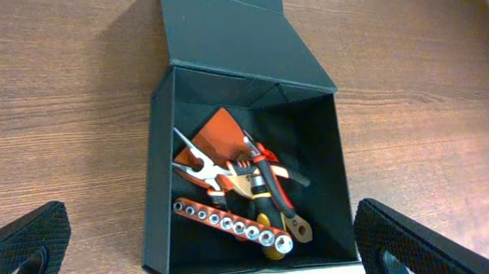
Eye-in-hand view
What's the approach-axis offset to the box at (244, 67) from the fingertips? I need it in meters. 0.226 m
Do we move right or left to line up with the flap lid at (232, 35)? right
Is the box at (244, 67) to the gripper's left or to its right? right
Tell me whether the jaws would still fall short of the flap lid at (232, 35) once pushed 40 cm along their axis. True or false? false
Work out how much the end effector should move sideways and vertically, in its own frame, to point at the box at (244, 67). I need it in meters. 0.032 m right, then 0.025 m down
